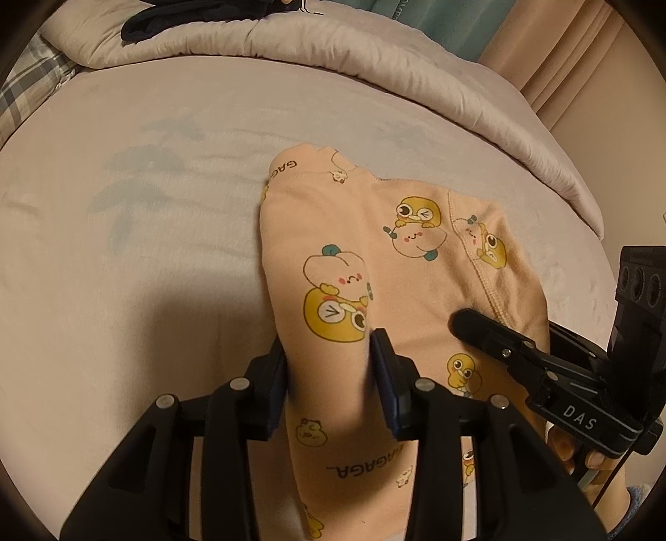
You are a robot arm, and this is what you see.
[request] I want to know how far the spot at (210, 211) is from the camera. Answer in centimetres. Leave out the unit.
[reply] 13.6
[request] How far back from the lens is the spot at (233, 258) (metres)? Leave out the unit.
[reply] 0.128
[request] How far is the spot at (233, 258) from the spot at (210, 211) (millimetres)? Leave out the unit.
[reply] 35
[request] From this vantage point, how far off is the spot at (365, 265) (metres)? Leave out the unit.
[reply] 0.137
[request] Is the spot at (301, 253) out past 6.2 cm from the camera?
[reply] yes
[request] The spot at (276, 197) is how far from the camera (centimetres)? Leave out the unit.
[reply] 13.7
